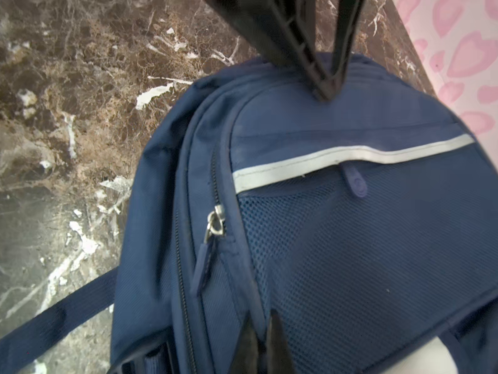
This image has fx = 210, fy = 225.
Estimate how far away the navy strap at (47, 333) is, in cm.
14.4
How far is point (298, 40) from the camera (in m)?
0.098
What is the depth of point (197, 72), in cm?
26.0
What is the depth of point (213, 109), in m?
0.133
